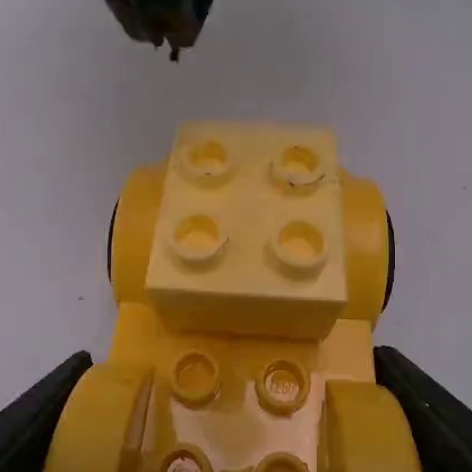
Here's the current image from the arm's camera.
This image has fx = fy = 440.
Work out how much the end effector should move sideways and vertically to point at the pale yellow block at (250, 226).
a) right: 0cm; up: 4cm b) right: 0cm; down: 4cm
a
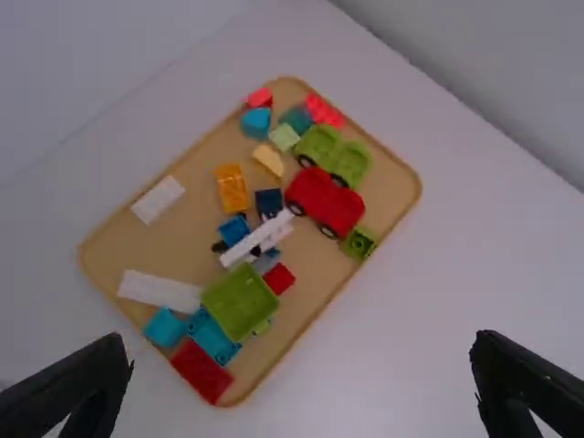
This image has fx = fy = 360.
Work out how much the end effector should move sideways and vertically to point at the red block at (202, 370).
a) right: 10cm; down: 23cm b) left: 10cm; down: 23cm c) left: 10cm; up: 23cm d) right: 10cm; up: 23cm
b
